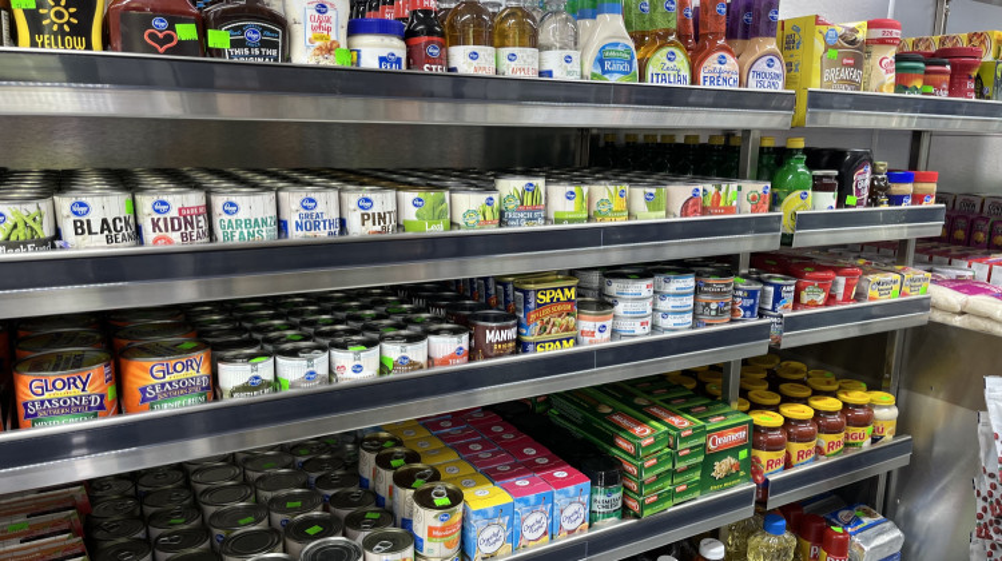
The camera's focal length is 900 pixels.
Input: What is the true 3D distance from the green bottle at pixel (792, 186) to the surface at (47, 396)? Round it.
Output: They're about 1.7m apart.
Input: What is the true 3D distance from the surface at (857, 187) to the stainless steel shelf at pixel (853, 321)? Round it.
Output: They're about 0.3m apart.
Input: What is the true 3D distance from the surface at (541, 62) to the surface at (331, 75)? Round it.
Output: They're about 0.5m apart.
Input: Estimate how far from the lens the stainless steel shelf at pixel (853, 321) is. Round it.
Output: 2.3m, roughly.
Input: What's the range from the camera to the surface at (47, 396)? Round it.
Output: Roughly 1.5m.
